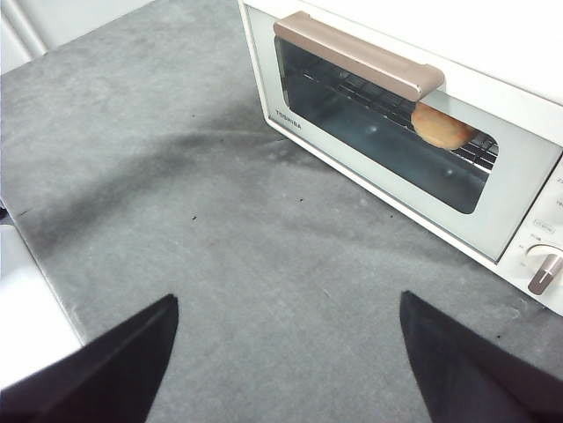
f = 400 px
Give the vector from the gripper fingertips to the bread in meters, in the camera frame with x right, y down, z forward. (0.120, -0.091, 0.189)
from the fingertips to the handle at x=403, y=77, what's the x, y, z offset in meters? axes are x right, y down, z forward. (0.071, -0.113, 0.125)
